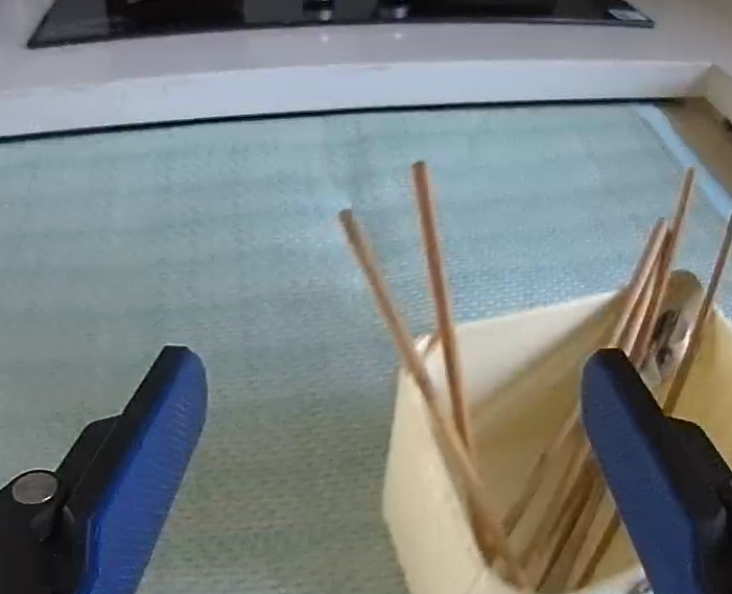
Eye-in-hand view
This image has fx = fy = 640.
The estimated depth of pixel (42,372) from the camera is thirty-eight centimetres.
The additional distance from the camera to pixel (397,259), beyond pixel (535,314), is twenty centimetres.
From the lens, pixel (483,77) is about sixty-one centimetres away.
